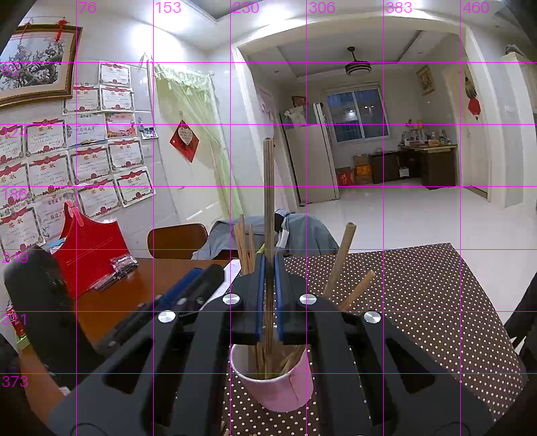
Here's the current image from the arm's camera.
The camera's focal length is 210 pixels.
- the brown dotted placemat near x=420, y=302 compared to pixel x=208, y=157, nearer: The brown dotted placemat near x=420, y=302
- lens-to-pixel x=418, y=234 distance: 5.7 ft
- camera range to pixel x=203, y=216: 6.5 ft
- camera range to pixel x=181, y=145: 5.8 ft
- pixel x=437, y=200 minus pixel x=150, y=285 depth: 5.6 ft
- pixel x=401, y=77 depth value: 10.4 ft
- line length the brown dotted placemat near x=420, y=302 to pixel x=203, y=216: 6.3 ft
